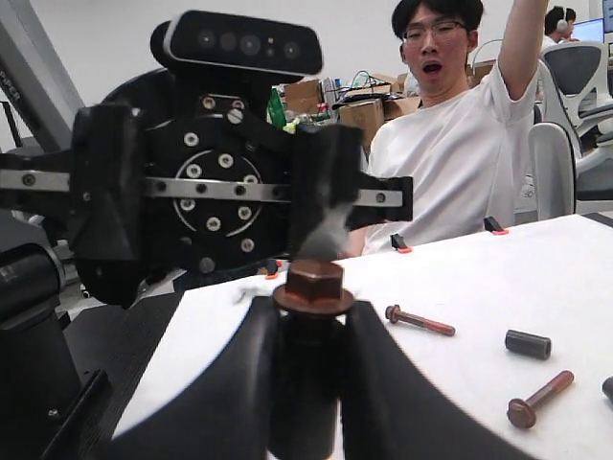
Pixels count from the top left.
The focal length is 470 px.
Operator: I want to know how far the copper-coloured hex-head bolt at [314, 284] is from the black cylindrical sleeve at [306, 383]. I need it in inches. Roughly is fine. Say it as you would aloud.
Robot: One inch
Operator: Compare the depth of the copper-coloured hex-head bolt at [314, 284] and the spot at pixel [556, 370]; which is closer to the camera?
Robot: The copper-coloured hex-head bolt at [314, 284]
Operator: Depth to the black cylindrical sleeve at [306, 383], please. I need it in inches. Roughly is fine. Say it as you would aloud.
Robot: Four inches
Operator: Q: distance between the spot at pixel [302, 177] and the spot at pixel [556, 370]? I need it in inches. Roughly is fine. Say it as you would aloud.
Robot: Twelve inches
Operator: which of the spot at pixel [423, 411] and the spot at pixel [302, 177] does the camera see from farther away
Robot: The spot at pixel [302, 177]
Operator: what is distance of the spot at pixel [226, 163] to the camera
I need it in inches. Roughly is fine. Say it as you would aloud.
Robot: Seven inches
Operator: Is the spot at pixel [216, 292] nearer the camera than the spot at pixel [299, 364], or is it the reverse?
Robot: The spot at pixel [299, 364]
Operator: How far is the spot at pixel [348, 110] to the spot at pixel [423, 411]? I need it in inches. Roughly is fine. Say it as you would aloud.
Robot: Eighty inches
